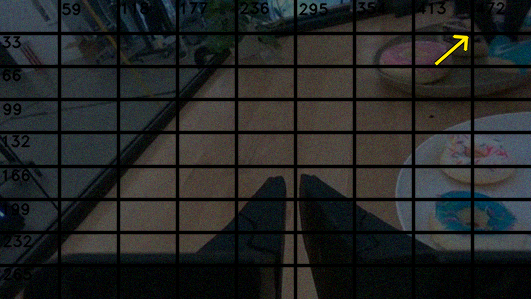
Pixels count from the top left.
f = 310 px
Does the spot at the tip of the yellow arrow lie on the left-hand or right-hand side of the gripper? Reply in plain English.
The answer is right.
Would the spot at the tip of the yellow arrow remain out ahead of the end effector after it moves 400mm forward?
no
